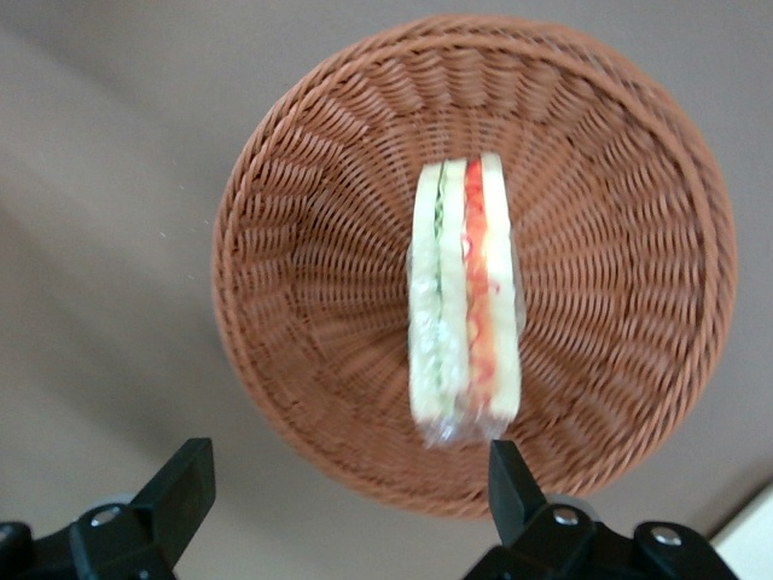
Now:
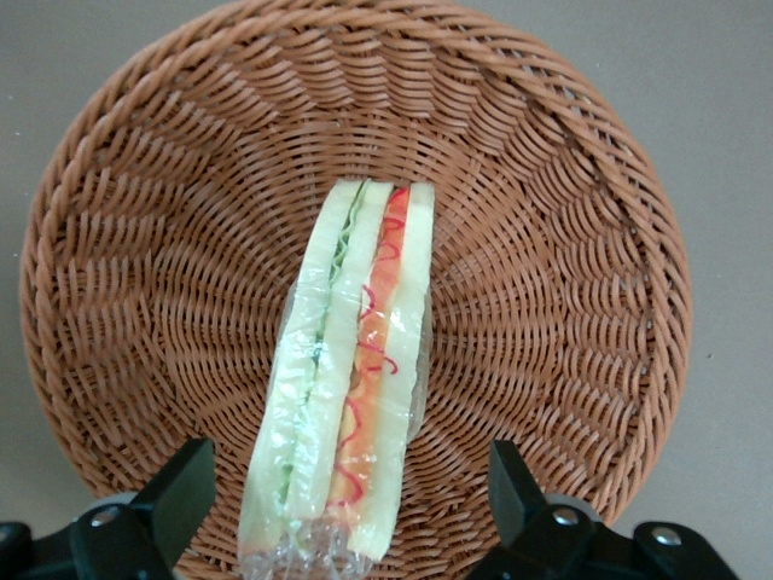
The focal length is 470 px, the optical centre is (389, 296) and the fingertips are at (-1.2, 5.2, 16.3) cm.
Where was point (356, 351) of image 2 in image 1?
[467, 281]
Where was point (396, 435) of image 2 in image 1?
[508, 334]
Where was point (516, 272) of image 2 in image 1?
[578, 211]
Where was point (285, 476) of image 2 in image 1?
[437, 369]
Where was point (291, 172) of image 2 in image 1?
[385, 168]
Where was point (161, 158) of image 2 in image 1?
[291, 179]
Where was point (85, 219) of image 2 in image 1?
[248, 234]
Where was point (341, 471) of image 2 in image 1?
[475, 360]
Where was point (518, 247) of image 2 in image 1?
[576, 190]
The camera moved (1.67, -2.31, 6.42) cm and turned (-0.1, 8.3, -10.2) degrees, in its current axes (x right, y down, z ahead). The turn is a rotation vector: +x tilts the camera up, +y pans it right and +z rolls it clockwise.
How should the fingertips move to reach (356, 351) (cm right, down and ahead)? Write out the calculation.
In image 1: (467, 281)
Lens distortion: small
With the camera's turn undone = (467, 281) rotated by (0.1, -8.3, 10.2) degrees = (400, 288)
Parallax in y = 288 - 351 = -63 px
Pixels from centre = 288 - 296 = -8 px
Depth = (focal length * move down - pixels from centre * move ahead) / parallax = (470 * (-2.31) - (-8) * 6.42) / (-63) = (-1085.7 - (-51.36)) / (-63) = -1034.34 / (-63) = 16.4 cm
Right of the camera = (x - centre x) * depth / focal length = (356 - 389) * 16.4 / 470 = -1.2 cm
Down from the camera = (y - centre y) * depth / focal length = (351 - 296) * 16.4 / 470 = 1.9 cm
Offset = (right, down, depth) - fingertips = (-1.2, 1.9, 16.4) - (-1.2, 5.2, 16.3) = (0.0, -3.3, 0.1) cm
Between the fingers? no
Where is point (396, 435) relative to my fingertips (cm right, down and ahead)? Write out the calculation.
In image 1: (508, 334)
Lens distortion: small
With the camera's turn undone = (508, 334) rotated by (0.1, -8.3, 10.2) degrees = (430, 346)
Parallax in y = 346 - 435 = -89 px
Pixels from centre = 346 - 296 = 50 px
Depth = (focal length * move down - pixels from centre * move ahead) / parallax = (470 * (-2.31) - 50 * 6.42) / (-89) = (-1085.7 - 321) / (-89) = -1406.7 / (-89) = 15.8 cm
Right of the camera = (x - centre x) * depth / focal length = (396 - 389) * 15.8 / 470 = 0.2 cm
Down from the camera = (y - centre y) * depth / focal length = (435 - 296) * 15.8 / 470 = 4.7 cm
Offset = (right, down, depth) - fingertips = (0.2, 4.7, 15.8) - (-1.2, 5.2, 16.3) = (1.4, -0.5, -0.5) cm
Between the fingers? yes
